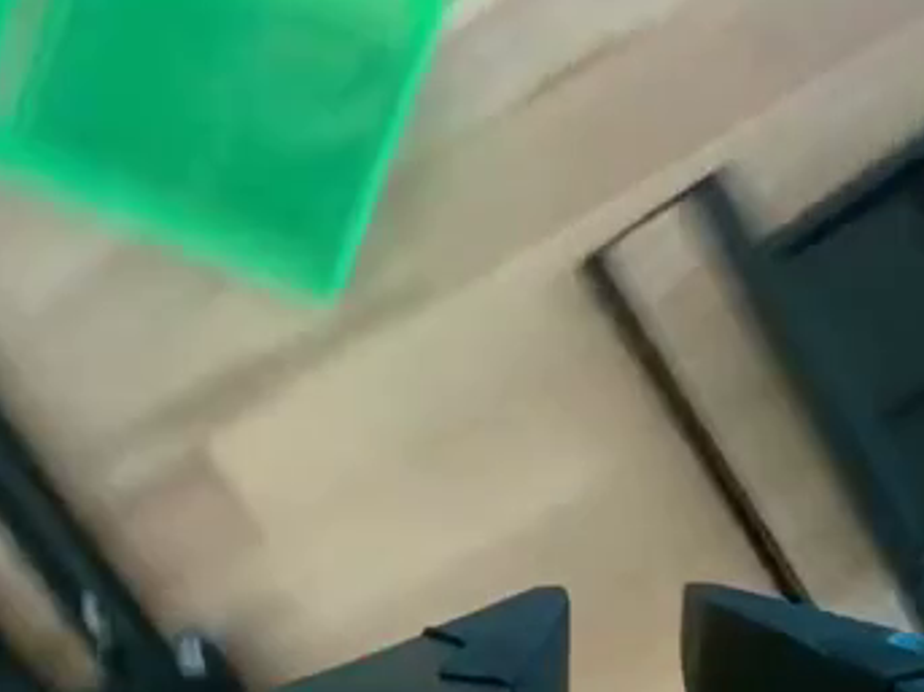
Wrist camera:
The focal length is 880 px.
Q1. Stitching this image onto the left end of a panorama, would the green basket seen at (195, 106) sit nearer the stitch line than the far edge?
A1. No.

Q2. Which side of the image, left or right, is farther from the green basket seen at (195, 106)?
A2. Right.

